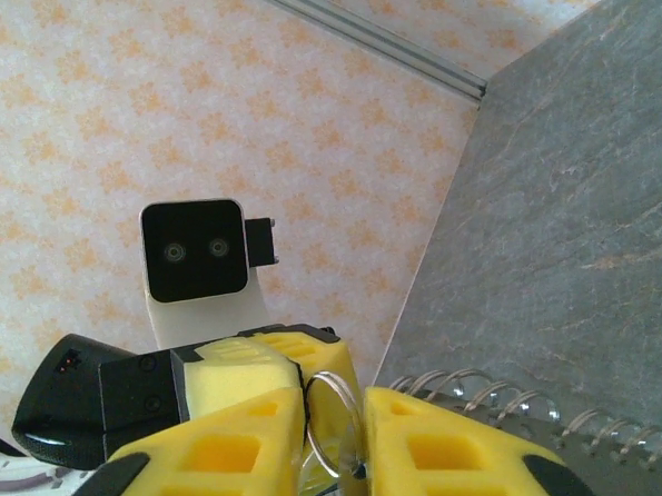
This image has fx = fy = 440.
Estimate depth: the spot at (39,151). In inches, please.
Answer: About 27.8 in
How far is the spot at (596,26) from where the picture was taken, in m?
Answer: About 0.482 m
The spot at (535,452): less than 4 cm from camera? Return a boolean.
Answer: False
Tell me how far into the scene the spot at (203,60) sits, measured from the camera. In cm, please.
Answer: About 73.7 cm
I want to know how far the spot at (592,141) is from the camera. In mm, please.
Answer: About 416 mm
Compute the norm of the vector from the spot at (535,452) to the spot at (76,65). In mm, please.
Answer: About 852 mm
